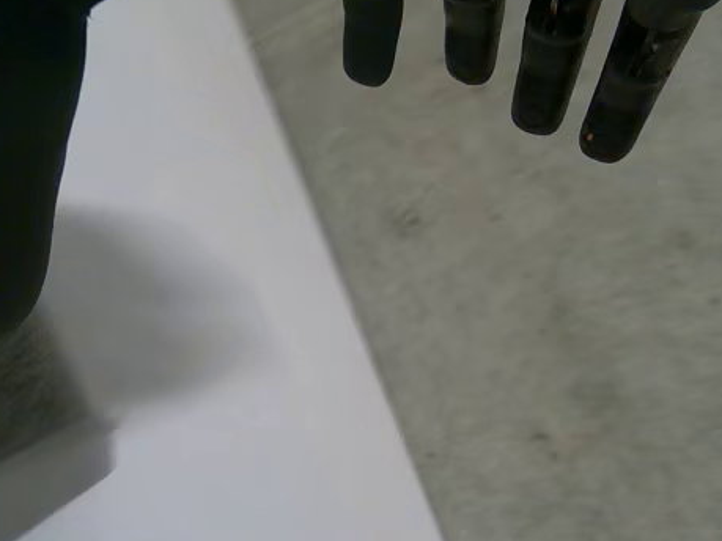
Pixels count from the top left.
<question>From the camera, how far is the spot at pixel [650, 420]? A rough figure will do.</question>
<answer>Measured from the camera, the spot at pixel [650, 420] is 0.47 m away.</answer>
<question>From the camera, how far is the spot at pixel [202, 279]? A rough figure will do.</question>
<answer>Measured from the camera, the spot at pixel [202, 279] is 0.32 m away.</answer>
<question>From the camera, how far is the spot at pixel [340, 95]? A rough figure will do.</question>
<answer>Measured from the camera, the spot at pixel [340, 95] is 0.54 m away.</answer>
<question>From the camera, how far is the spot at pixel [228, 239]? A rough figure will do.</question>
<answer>Measured from the camera, the spot at pixel [228, 239] is 0.37 m away.</answer>
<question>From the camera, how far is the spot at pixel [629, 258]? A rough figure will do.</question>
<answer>Measured from the camera, the spot at pixel [629, 258] is 0.47 m away.</answer>
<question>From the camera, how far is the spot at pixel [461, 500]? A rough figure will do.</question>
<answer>Measured from the camera, the spot at pixel [461, 500] is 0.51 m away.</answer>
